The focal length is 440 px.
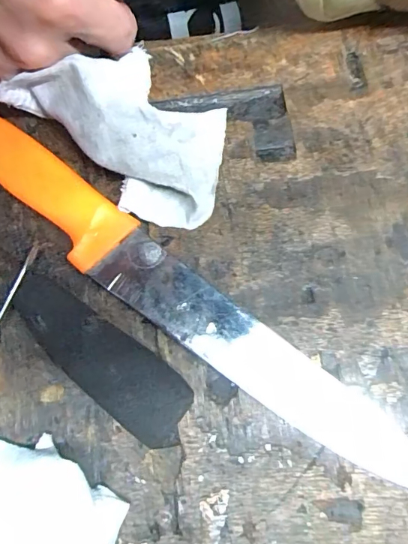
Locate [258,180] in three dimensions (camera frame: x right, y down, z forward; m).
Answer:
(0.028, -0.048, 0.230)

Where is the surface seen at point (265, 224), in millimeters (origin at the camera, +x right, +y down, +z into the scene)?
(31, -24, 224)

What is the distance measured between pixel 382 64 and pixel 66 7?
17.4 centimetres

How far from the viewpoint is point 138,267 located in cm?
20.8

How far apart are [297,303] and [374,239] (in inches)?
2.05

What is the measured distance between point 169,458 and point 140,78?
0.189 metres

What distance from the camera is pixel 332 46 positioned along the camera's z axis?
252 millimetres

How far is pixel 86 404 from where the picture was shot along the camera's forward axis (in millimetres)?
201

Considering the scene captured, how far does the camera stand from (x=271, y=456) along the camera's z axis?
0.197 meters

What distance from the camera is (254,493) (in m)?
0.193

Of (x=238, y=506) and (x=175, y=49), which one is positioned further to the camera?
(x=175, y=49)

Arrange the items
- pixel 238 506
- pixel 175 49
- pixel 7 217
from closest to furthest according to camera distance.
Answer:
pixel 238 506, pixel 7 217, pixel 175 49

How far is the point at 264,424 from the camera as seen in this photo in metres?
0.200

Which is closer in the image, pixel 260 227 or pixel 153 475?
pixel 153 475

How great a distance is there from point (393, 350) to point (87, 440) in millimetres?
147

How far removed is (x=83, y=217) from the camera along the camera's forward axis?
208 mm

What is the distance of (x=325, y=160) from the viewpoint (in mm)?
234

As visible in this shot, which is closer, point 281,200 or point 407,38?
point 281,200

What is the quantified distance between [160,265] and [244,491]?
10.7 cm

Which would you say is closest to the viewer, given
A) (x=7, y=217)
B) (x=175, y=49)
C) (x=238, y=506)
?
(x=238, y=506)

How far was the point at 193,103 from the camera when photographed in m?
0.243

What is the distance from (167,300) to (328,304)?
0.077 m

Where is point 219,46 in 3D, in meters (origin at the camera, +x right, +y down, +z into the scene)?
(0.009, -0.130, 0.249)
